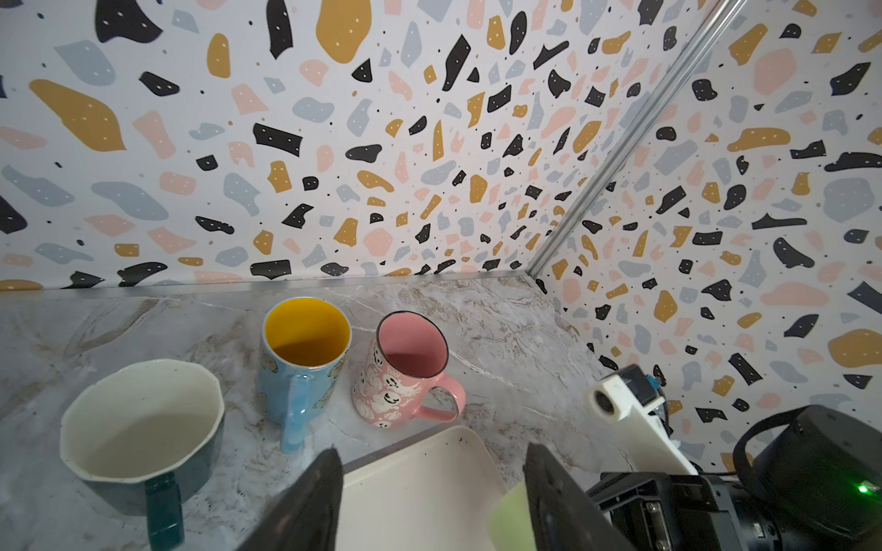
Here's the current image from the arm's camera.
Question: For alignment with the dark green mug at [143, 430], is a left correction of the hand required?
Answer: yep

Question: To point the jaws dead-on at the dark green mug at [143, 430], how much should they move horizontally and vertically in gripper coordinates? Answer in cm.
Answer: left: 23.5 / down: 11.9

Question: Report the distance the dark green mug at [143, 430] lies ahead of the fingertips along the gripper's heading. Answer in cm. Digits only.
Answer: 11.8

